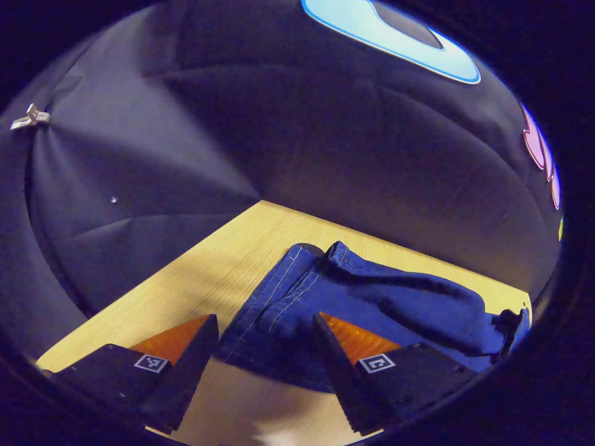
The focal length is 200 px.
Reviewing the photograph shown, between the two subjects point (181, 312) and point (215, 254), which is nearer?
point (181, 312)

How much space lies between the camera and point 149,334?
0.413 feet

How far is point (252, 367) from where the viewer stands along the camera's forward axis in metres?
0.12

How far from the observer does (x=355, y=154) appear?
27.9 cm

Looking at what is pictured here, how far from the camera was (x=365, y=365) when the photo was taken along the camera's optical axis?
6.8 centimetres

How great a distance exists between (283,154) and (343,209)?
154mm

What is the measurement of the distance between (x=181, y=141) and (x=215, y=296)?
0.33 metres

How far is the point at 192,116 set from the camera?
0.924 ft

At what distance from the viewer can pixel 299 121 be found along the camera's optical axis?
10.38 inches

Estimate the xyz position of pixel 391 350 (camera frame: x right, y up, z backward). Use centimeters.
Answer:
(5.8, -8.0, -8.1)

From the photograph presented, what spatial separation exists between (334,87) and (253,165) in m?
0.21

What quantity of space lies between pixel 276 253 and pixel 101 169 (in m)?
0.43

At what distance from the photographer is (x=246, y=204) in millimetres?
403

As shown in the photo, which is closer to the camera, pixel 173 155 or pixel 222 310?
pixel 222 310

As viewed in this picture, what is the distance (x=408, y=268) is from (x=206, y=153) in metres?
0.45

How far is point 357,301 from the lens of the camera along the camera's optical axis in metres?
0.21

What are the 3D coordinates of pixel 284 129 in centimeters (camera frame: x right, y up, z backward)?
(-1.5, 16.6, -27.8)

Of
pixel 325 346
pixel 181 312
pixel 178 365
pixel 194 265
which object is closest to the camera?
pixel 178 365

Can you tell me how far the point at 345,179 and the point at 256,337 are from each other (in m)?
0.28

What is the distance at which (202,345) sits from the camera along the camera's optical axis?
3.87 inches

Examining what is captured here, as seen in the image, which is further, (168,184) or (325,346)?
(168,184)

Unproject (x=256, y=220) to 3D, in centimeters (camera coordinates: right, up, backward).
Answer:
(-7.4, 0.6, -35.1)

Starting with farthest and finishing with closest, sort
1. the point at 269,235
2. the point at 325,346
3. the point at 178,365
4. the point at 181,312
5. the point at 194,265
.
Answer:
the point at 269,235
the point at 194,265
the point at 181,312
the point at 325,346
the point at 178,365
